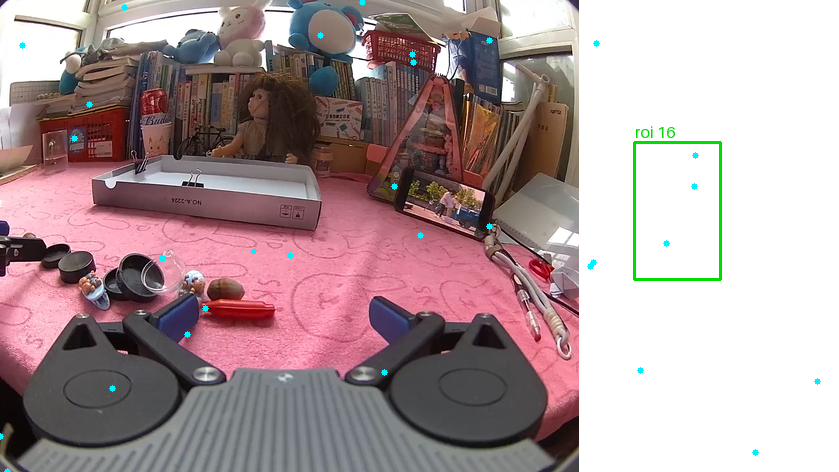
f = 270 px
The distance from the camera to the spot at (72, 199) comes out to 31.3 centimetres.
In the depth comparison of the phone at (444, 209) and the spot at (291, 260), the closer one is the spot at (291, 260).
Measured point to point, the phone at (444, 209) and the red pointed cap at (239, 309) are 36.4 centimetres apart.
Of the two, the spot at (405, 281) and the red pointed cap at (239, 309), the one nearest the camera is the red pointed cap at (239, 309).
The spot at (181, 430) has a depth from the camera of 3.7 centimetres.
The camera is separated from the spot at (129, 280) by 15.3 centimetres.
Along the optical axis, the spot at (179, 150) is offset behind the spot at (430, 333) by 57.0 centimetres.
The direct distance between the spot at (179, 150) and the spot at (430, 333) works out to 69.7 centimetres.
